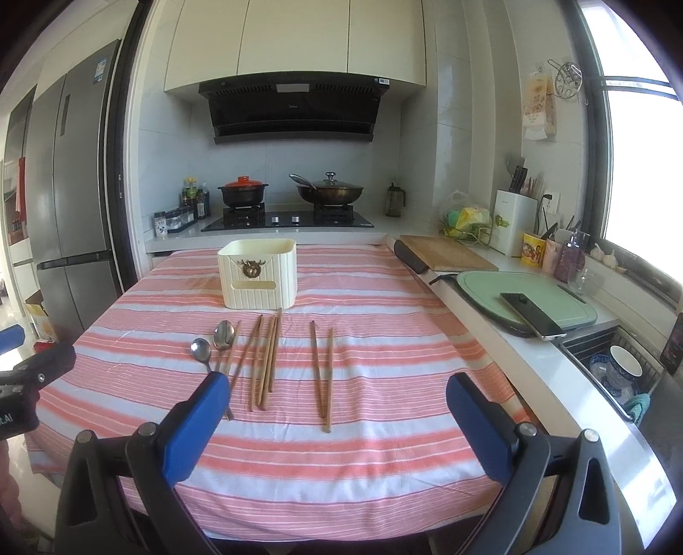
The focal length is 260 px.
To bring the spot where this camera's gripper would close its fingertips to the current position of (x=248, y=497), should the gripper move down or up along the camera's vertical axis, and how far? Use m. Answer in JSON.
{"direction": "down", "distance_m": 0.172}

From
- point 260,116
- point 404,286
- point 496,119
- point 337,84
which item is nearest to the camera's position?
point 404,286

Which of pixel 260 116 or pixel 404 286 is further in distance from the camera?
pixel 260 116

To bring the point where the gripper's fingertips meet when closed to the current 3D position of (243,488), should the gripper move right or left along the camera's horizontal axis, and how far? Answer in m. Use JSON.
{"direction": "left", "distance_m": 0.099}

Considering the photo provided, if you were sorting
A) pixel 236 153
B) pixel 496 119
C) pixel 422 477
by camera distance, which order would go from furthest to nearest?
pixel 236 153 > pixel 496 119 > pixel 422 477

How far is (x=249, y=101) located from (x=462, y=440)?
1.501 meters

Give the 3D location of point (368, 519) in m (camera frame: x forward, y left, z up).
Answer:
(0.192, -0.032, -0.227)

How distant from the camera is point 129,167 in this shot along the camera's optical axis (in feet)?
2.270

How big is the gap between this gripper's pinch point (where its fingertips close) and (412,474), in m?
0.209

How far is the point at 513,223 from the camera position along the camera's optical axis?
0.794 metres

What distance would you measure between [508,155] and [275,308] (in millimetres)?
1085

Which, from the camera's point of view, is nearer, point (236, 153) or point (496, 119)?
point (496, 119)

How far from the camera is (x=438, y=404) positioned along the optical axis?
327mm

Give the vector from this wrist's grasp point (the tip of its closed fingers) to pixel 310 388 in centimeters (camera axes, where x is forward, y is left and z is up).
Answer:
(22.7, 3.8, -9.6)

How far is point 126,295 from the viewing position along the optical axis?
0.574 meters

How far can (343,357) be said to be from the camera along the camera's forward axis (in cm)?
42.1

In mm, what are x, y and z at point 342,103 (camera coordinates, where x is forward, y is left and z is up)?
(1079, -28, 979)

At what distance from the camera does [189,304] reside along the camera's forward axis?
55.4 cm

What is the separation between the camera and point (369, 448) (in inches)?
10.40

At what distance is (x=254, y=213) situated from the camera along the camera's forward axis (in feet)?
3.835

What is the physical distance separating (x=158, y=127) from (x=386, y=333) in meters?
1.294

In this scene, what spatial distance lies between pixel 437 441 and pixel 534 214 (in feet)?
3.137

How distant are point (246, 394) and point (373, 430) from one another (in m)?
0.180

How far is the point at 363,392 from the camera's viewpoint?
1.136ft

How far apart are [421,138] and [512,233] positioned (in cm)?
64.5

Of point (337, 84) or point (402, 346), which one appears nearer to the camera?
point (402, 346)

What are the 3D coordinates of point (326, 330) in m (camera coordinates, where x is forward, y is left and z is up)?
(0.493, 0.020, -0.066)
